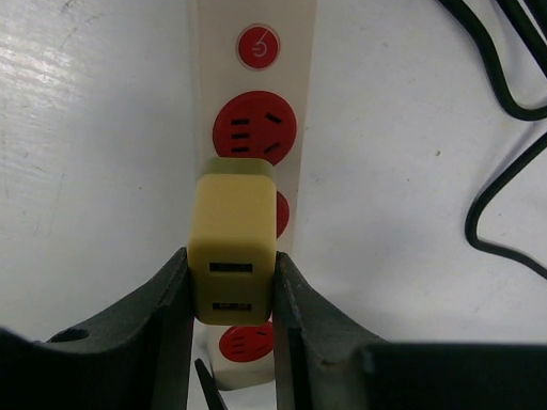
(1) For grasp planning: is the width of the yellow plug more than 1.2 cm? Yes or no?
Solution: yes
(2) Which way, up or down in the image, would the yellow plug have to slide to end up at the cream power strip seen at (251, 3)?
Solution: up
